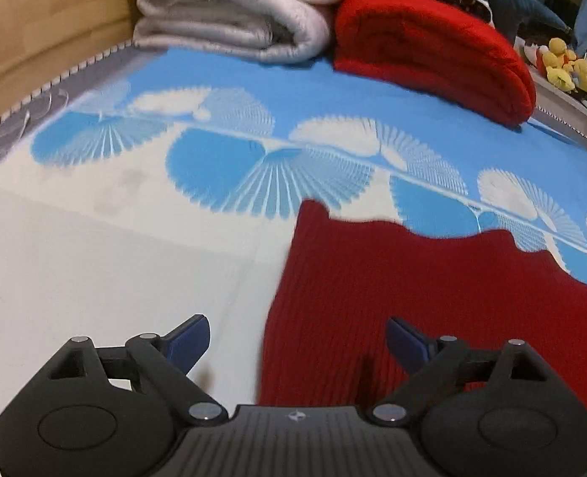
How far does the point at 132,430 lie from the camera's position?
0.159 ft

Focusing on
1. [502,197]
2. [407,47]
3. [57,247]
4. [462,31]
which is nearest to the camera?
[57,247]

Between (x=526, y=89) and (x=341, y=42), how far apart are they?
50.5 cm

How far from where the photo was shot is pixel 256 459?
46mm

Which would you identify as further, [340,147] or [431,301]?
[340,147]

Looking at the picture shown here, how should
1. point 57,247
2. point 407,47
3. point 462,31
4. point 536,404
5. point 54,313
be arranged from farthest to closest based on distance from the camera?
1. point 407,47
2. point 462,31
3. point 57,247
4. point 54,313
5. point 536,404

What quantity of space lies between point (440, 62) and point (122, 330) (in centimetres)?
81.3

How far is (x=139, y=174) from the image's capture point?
355mm

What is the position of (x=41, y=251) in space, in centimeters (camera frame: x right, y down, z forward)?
(-27.2, 1.2, 25.9)

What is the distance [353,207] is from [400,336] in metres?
0.244

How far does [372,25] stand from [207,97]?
1.385 feet

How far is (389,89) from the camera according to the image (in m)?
0.670

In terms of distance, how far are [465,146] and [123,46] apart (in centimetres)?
96.9

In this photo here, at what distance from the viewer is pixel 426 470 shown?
0.133 ft

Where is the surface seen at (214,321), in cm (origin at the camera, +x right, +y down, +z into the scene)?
(-6.4, 6.7, 24.4)

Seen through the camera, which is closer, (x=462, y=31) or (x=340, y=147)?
(x=340, y=147)

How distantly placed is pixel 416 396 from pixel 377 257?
0.198 meters

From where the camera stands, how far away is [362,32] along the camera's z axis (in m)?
0.613

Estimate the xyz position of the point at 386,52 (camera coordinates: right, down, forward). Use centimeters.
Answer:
(22.3, -45.7, 64.6)

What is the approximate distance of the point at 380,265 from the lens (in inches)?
9.94

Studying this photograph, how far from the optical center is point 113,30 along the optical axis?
25.97 inches

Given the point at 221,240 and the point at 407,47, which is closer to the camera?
the point at 221,240

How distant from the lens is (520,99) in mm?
606
